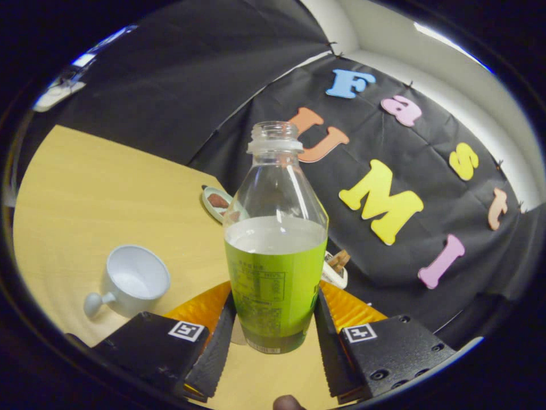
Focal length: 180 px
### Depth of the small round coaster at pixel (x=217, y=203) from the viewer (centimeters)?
65.7 cm

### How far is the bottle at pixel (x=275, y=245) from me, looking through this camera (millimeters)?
89 mm

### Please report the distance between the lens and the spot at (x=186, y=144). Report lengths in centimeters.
90.9 cm

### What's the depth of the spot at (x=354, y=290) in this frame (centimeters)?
65.3 cm

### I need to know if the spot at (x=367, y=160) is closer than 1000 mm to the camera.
yes

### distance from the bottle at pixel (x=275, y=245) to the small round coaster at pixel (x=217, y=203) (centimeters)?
60.5 cm

